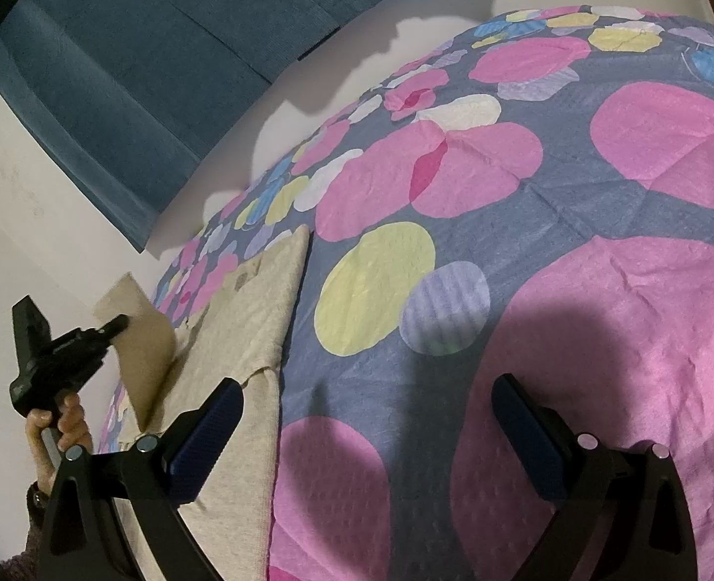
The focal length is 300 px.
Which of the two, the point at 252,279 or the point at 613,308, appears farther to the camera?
the point at 252,279

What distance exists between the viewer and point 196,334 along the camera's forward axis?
0.391 metres

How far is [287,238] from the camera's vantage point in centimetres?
34.3

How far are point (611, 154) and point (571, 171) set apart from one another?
3.0 centimetres

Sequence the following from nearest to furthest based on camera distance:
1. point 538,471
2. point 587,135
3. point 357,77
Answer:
1. point 538,471
2. point 587,135
3. point 357,77

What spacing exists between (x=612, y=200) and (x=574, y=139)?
2.62 inches

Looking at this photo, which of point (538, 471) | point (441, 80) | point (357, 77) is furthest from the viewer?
point (357, 77)

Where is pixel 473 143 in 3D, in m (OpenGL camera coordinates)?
(0.093, 0.119, -0.213)

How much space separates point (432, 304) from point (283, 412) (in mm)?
113

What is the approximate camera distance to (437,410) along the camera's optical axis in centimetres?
11.4

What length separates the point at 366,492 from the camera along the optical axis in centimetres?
10.9

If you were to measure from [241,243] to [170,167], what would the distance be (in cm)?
37.7

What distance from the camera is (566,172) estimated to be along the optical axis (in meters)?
0.135

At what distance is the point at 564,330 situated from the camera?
96 mm

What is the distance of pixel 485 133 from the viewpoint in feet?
0.692

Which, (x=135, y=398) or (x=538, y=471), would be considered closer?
(x=538, y=471)

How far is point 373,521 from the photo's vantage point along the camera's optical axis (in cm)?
9.7

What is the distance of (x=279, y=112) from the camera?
0.673m

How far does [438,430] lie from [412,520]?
38 mm

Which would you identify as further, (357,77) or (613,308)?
(357,77)

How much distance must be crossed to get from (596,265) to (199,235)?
96.8cm

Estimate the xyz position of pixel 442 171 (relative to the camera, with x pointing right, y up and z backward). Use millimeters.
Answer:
(66, 94, -220)

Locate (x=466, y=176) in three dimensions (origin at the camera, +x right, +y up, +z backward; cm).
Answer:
(7.7, 8.1, -19.6)
